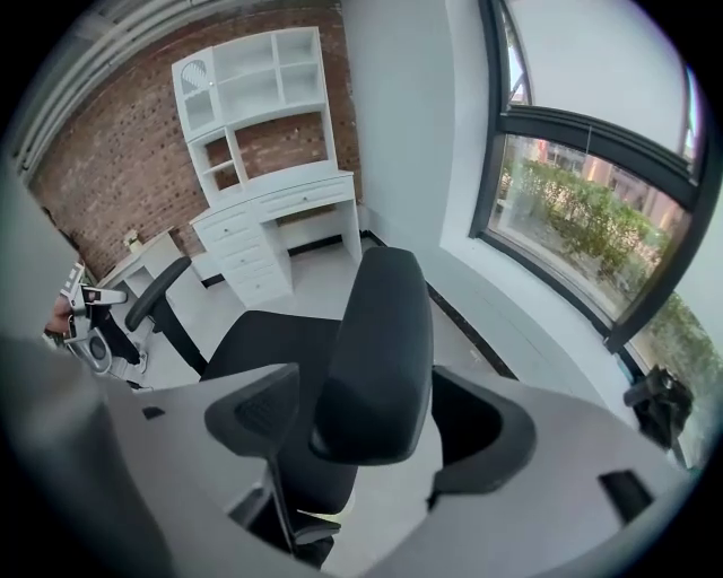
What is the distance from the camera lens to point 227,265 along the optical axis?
916 mm

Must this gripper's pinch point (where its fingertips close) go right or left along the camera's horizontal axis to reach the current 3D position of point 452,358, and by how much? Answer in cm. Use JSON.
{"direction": "right", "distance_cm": 47.4}

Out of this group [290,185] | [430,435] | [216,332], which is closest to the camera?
[430,435]

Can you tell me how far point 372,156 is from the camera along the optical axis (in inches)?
46.04

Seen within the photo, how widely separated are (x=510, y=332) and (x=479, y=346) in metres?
0.23

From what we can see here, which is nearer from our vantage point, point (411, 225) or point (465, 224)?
point (465, 224)

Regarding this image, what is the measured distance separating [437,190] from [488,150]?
33.6 centimetres

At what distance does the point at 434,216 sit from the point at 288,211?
810 mm

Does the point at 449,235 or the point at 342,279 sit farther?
the point at 342,279

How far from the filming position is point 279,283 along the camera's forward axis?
1.16 metres

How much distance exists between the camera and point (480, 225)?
836 mm

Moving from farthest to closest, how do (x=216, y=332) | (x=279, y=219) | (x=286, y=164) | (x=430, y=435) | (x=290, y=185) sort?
(x=279, y=219)
(x=286, y=164)
(x=216, y=332)
(x=290, y=185)
(x=430, y=435)

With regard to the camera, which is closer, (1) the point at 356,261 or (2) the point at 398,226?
(2) the point at 398,226

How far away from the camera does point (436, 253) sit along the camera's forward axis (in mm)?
915

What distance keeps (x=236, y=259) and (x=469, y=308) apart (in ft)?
4.54

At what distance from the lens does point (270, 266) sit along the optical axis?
1049 mm

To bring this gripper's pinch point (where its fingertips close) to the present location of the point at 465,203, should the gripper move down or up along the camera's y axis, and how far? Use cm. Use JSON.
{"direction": "up", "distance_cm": 47.1}

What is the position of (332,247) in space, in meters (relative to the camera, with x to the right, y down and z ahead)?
(-0.320, -0.379, 1.712)

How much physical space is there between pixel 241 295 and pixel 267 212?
2.097 ft

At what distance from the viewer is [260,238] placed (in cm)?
91.4

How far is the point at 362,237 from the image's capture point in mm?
1816

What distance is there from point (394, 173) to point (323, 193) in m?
0.49

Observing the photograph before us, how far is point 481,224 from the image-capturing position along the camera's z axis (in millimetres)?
832

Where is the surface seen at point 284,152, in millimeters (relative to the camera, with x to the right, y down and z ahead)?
(-661, -1094, 1125)

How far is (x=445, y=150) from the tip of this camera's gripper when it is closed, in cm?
87.5

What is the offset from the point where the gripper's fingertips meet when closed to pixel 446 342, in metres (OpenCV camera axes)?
(0.469, 0.271, 0.756)

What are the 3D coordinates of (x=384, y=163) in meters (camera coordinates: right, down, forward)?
(0.149, -0.865, 1.054)
